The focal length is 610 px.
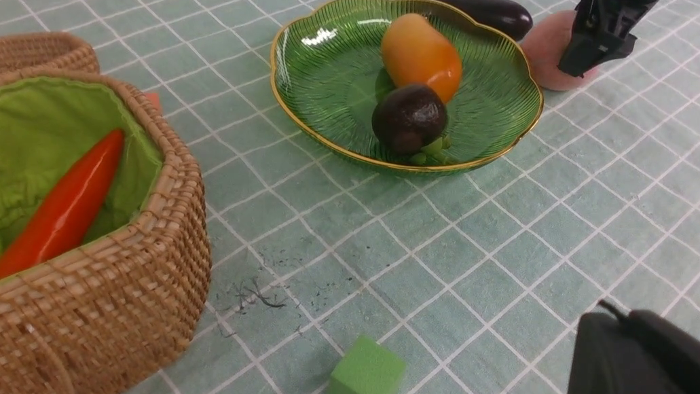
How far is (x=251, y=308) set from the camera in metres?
0.41

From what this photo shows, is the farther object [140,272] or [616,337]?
[140,272]

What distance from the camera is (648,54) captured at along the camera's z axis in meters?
0.66

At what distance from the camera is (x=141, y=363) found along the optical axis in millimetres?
351

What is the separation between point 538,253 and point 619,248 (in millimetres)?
68

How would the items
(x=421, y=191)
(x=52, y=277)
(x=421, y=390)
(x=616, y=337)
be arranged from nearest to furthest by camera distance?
(x=616, y=337) < (x=52, y=277) < (x=421, y=390) < (x=421, y=191)

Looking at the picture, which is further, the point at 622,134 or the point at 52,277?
the point at 622,134

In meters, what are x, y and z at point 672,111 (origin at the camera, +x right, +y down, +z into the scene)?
(0.319, -0.085, 0.596)

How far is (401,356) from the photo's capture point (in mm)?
392

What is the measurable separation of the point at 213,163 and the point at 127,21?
21.0cm

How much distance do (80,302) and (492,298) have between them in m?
0.26

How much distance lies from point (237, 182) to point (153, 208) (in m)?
0.17

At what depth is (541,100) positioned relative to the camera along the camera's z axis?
523 millimetres

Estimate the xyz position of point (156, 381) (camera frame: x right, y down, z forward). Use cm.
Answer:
(-11.4, 10.9, 36.7)

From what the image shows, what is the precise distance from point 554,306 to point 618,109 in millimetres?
260

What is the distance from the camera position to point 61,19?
59.3cm

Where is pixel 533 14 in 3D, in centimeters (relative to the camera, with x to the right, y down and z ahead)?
(20.8, -20.7, 69.0)

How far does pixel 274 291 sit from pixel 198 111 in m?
0.19

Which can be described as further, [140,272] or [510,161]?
[510,161]

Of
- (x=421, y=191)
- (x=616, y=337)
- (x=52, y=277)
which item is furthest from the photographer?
(x=421, y=191)

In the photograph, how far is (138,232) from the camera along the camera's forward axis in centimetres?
29.7

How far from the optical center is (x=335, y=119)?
1.757 feet

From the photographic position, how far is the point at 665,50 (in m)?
0.67
